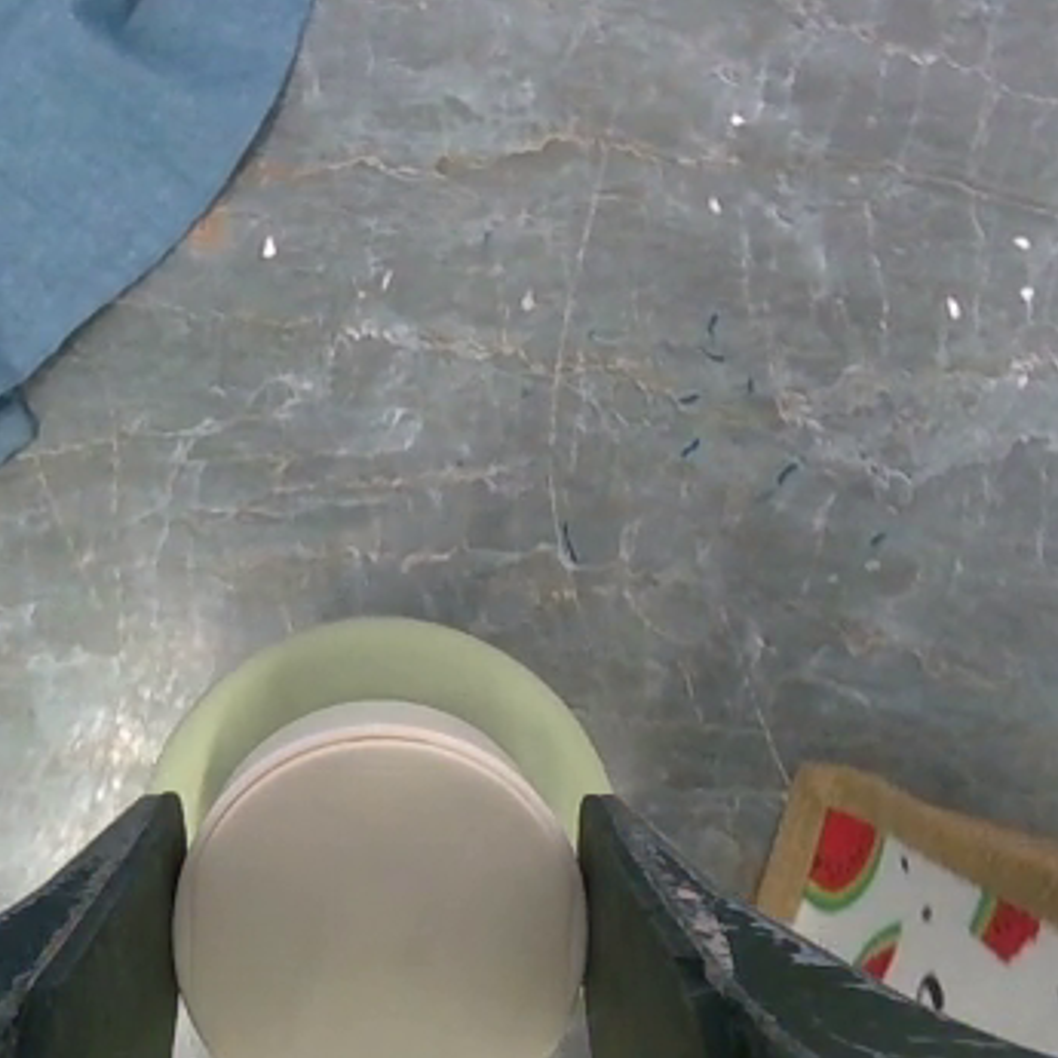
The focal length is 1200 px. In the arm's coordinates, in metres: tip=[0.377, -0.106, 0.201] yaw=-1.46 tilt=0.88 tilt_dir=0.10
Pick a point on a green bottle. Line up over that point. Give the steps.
Green bottle: at (378, 651)
Where the gripper would land: (383, 824)
Error right in the picture ≈ -0.001 m
Error up in the picture ≈ 0.022 m
Picture right, in the arm's axes = (cos(yaw), sin(yaw)) = (cos(-1.46), sin(-1.46)) = (0.111, -0.994)
Picture up, in the arm's axes = (-sin(yaw), cos(yaw)) = (0.994, 0.111)
Move = error right × picture right + error up × picture up = -0.001 × (0.111, -0.994) + 0.022 × (0.994, 0.111) = (0.022, 0.003) m
Goal = tip + move = (0.377, -0.106) + (0.022, 0.003) = (0.399, -0.103) m
Distance to move = √(0.022² + 0.003²) = 0.022 m
Already lined up (within 0.02 m)? 0.022 ≥ 0.02, so no
